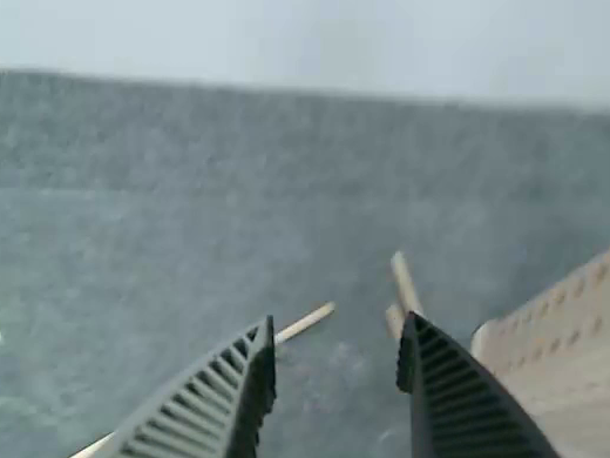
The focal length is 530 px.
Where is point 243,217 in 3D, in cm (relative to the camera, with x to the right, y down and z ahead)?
(-4.1, -0.7, 35.8)

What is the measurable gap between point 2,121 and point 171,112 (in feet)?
0.364

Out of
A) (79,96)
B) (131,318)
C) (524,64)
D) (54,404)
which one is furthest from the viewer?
(524,64)

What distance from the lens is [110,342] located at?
0.309 metres

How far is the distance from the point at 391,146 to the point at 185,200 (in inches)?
6.20

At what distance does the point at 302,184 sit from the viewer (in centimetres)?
37.5

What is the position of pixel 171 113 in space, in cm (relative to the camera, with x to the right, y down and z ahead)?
(-9.6, -8.4, 39.0)

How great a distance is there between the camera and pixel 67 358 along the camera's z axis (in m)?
0.302

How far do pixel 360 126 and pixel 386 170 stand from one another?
0.043 meters

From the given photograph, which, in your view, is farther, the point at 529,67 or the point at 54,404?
the point at 529,67

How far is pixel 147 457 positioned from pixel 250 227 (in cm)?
27.4

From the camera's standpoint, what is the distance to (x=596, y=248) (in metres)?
0.383

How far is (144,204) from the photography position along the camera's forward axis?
1.156ft

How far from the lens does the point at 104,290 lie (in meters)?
0.323

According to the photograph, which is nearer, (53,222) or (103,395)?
(103,395)

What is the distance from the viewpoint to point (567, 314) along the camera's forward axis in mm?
243

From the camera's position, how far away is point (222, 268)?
1.110ft

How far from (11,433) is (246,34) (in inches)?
11.70

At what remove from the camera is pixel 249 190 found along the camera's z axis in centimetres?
36.8

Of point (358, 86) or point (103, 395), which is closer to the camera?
point (103, 395)

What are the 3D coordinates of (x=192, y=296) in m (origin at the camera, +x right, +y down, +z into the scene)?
(-0.069, 0.042, 0.328)

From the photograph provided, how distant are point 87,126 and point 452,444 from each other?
0.355 meters

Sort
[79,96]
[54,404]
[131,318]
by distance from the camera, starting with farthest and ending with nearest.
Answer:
[79,96], [131,318], [54,404]
